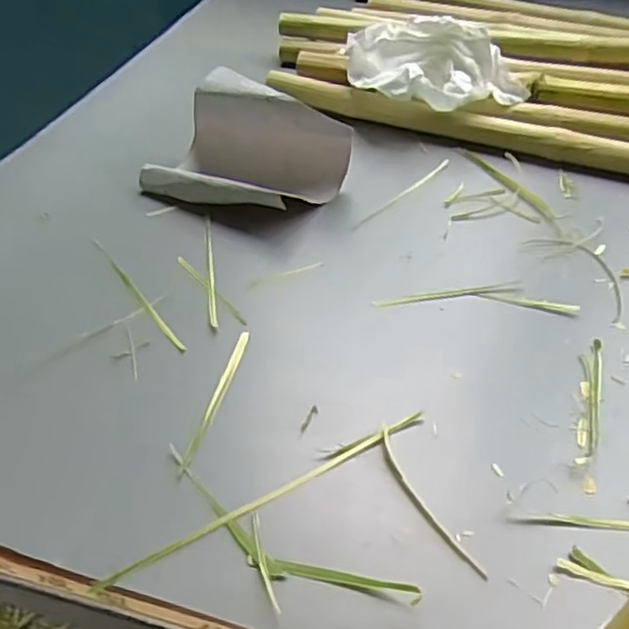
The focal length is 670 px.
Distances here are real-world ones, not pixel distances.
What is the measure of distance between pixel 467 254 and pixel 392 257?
0.04 meters

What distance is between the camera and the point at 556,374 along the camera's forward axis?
1.062 feet

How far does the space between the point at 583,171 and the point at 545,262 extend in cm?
9.8

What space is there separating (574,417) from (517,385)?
29mm

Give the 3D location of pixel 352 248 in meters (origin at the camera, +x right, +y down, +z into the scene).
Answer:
(0.022, -0.039, 0.400)

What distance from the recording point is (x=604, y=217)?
411 millimetres

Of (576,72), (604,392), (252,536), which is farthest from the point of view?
(576,72)

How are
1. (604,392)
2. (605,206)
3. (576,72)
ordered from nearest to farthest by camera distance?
(604,392) < (605,206) < (576,72)

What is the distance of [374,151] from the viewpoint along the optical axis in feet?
1.55

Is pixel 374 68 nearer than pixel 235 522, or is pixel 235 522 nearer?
pixel 235 522

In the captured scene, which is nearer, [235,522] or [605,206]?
[235,522]

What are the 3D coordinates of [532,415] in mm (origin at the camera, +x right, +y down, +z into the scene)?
(99, 46, 307)

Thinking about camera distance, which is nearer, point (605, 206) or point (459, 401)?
point (459, 401)

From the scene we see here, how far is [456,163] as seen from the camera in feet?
1.50

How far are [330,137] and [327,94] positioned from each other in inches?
3.94

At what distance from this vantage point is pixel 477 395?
31.7 cm

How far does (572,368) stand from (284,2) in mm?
507

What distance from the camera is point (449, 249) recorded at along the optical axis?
0.40m

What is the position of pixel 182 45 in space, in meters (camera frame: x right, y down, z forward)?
(-0.122, -0.248, 0.620)

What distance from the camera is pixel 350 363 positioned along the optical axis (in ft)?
1.09

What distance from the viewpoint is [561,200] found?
0.42 metres

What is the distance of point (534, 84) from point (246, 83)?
0.21 meters

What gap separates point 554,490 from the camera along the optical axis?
0.28 metres
